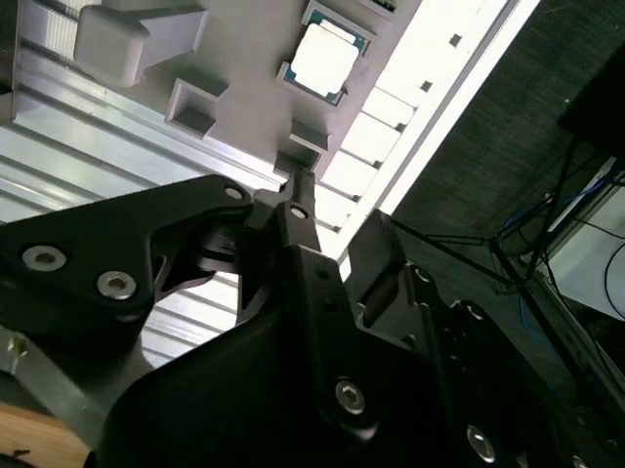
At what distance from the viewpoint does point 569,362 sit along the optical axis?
846mm

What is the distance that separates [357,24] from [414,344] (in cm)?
27.2

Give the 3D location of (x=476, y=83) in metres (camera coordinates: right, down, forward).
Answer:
(0.137, -0.123, 0.319)

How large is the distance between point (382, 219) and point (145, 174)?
0.975ft

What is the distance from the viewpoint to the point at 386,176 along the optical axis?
14.49 inches

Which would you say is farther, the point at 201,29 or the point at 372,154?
the point at 372,154

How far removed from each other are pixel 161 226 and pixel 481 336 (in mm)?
90

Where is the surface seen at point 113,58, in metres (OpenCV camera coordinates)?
(-0.094, -0.083, 0.183)

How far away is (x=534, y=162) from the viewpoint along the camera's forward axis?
3.988 ft

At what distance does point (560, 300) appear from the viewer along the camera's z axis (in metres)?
1.029

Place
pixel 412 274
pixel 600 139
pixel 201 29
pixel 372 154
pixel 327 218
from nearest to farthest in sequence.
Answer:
pixel 412 274 → pixel 201 29 → pixel 372 154 → pixel 327 218 → pixel 600 139

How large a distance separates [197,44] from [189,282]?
0.258m

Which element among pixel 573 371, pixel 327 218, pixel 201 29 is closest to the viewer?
pixel 201 29

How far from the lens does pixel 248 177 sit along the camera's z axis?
37.4 cm

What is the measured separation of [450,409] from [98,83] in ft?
1.214

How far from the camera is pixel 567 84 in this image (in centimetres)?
108.9

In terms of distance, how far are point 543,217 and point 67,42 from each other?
53.23 inches

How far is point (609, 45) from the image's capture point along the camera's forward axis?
1.035 metres

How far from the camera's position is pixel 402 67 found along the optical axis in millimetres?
316

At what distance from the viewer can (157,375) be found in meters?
0.062

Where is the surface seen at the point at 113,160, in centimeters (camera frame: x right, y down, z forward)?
(-18.9, -6.8, 36.8)

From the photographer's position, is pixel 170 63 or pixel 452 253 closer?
pixel 170 63

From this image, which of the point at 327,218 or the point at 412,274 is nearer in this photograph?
the point at 412,274
